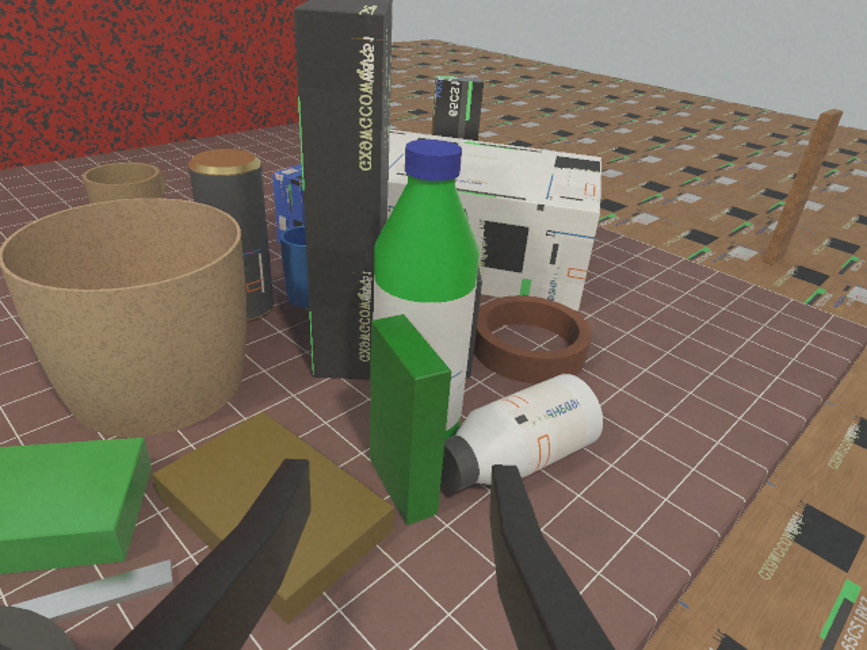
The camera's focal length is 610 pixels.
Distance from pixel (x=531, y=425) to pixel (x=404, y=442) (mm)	82
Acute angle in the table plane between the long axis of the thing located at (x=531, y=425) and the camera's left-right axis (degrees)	34
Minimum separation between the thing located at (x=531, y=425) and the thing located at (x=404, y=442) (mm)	8
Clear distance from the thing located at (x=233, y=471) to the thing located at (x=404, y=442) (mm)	8
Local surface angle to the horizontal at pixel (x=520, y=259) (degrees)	90
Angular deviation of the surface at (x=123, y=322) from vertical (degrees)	1
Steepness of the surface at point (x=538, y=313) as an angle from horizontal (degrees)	90
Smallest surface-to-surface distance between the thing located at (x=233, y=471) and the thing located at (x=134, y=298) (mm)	36
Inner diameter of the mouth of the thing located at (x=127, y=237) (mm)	133
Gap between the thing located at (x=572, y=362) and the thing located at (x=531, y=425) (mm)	38
